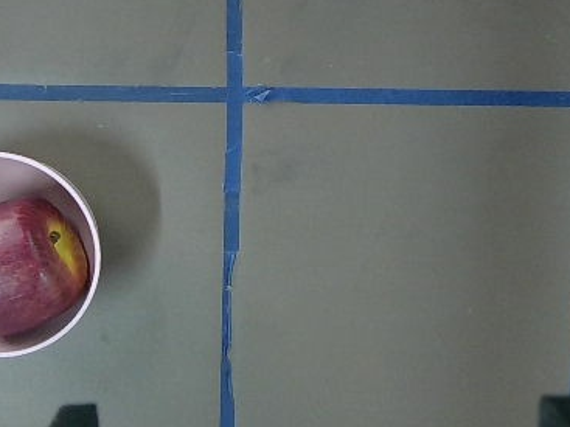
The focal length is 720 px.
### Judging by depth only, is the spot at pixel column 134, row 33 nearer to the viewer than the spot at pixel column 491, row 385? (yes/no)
Yes

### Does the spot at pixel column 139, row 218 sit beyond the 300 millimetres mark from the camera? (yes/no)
Yes

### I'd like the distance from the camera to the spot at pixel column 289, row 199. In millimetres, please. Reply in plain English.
I'd estimate 466 millimetres.

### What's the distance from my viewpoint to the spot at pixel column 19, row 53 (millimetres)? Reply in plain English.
The camera is 435 millimetres from the spot at pixel column 19, row 53.

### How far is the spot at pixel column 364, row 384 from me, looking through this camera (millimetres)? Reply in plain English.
Roughly 497 millimetres from the viewpoint.

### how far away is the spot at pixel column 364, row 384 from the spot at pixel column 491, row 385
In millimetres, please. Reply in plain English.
87 millimetres or so.

